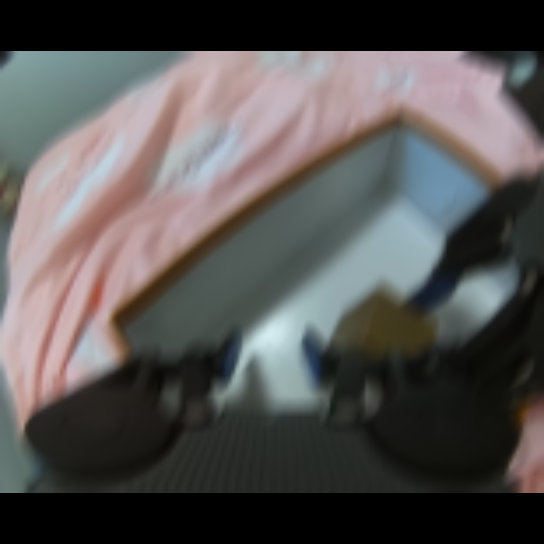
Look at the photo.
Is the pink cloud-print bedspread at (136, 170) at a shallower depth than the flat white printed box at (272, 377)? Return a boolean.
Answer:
False
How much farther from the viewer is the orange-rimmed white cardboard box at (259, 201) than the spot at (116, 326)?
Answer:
Approx. 2.7 centimetres
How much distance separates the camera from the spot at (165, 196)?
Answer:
Approx. 32.6 centimetres
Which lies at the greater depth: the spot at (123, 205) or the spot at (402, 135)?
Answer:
The spot at (123, 205)
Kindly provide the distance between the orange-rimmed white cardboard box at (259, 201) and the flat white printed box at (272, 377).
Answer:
Approx. 14.7 centimetres
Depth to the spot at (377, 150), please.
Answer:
Approx. 20.9 centimetres
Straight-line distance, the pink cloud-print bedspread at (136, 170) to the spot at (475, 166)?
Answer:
Approx. 41.2 centimetres
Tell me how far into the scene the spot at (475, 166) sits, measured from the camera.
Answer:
Approx. 15.4 centimetres
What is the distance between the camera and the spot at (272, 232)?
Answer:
Approx. 18.6 centimetres
